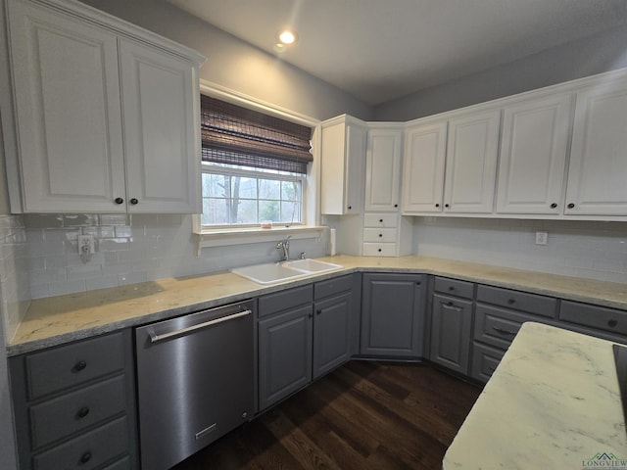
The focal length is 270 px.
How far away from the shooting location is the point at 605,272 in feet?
6.37

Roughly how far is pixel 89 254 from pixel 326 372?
183cm

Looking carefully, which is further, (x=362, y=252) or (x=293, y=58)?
(x=362, y=252)

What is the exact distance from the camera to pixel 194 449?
143 cm

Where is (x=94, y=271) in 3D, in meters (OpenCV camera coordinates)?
(-1.27, 0.21, 1.55)

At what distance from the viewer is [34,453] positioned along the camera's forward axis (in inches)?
39.9

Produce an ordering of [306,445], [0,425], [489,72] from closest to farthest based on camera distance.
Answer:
[0,425]
[306,445]
[489,72]

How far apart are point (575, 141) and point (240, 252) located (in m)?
2.54

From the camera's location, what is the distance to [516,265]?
233 cm

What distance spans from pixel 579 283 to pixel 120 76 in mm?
3101

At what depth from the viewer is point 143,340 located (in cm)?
123

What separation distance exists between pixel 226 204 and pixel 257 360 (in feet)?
4.01

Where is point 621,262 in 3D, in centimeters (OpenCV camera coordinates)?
(218, 20, 188)

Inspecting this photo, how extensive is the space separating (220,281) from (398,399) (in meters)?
1.55

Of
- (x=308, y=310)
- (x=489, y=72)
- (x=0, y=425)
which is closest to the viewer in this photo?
(x=0, y=425)

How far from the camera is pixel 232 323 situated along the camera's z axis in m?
1.53

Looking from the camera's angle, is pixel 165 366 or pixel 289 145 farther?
pixel 289 145

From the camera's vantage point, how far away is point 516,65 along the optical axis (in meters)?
2.26

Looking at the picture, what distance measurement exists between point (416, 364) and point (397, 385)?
0.38 m

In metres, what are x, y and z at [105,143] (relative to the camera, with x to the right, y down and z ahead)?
(-1.01, -0.44, 1.29)

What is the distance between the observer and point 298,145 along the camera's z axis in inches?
100

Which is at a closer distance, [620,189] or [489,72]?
[620,189]

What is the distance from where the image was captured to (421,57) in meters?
2.25
